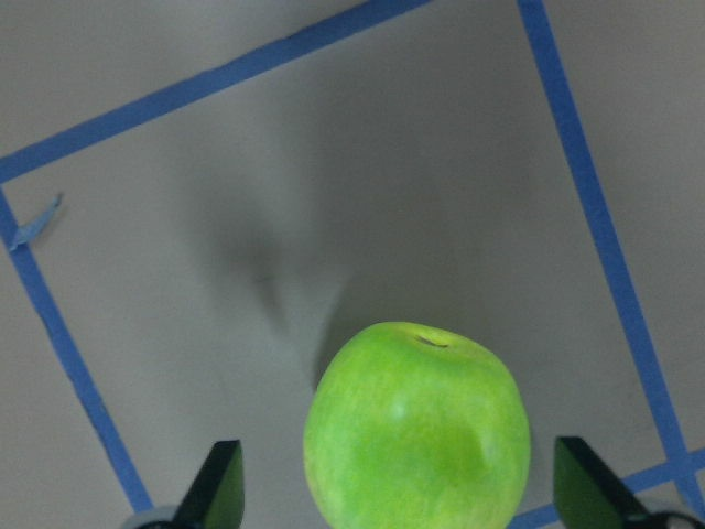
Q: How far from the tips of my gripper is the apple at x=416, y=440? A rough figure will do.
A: About 1 centimetre.
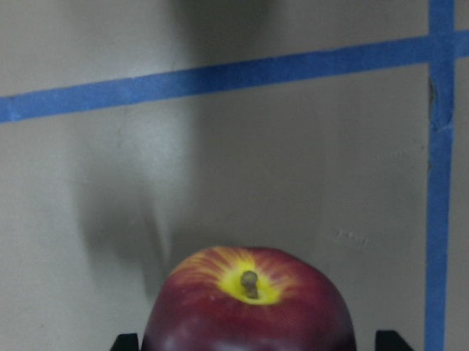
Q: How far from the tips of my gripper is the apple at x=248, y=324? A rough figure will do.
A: About 3 centimetres.
